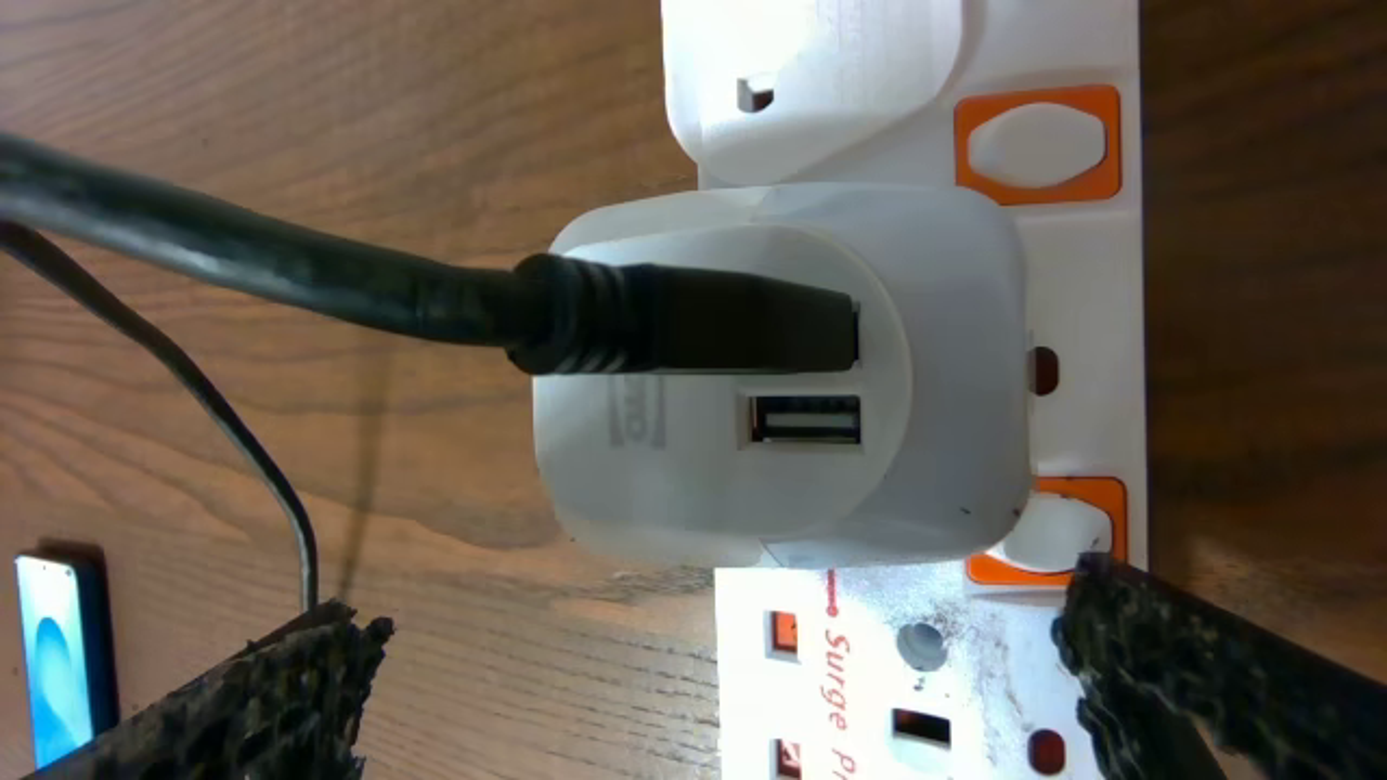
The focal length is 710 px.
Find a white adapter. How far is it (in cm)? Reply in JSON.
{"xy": [854, 466], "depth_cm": 7.7}
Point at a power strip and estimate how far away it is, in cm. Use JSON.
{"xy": [976, 94], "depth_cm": 9.7}
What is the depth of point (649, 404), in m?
0.089
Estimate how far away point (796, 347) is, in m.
0.064
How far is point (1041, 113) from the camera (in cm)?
9.5
